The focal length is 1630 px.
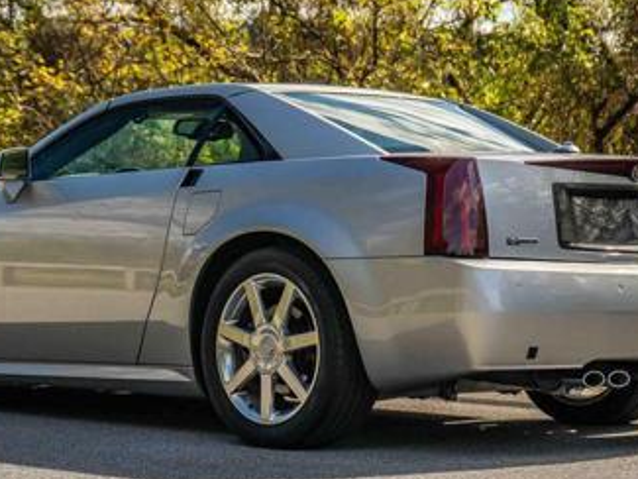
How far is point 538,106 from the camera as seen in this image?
62.0ft

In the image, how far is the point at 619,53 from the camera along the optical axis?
60.3 ft

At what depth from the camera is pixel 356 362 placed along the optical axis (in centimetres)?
615

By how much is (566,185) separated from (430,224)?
23.9 inches

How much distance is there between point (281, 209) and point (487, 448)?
1.27 m

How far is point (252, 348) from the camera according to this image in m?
6.41

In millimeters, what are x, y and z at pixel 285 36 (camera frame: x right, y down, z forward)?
(-338, -2058, 16458)

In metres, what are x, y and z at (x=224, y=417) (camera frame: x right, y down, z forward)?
(-0.38, 0.71, 6.55)

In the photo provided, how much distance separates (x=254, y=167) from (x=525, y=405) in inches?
92.9

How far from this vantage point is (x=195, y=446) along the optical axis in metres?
6.54

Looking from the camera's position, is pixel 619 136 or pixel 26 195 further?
pixel 619 136

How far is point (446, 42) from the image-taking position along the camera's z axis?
51.6 ft

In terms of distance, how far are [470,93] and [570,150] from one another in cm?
1025

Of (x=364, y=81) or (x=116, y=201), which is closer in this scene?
(x=116, y=201)

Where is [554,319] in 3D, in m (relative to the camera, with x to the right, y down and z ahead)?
(0.86, 0.29, 5.97)

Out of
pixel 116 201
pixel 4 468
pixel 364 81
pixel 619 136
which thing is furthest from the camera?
pixel 619 136

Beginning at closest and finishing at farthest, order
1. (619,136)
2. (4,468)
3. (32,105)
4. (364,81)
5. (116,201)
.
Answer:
(4,468) → (116,201) → (364,81) → (619,136) → (32,105)

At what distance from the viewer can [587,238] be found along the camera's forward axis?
20.3 feet

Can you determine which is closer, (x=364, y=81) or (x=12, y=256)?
(x=12, y=256)

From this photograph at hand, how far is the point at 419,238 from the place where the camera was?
596 cm

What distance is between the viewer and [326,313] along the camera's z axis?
6146 millimetres

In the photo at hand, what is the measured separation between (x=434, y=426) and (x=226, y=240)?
1418mm

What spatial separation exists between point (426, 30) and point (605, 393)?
883 cm
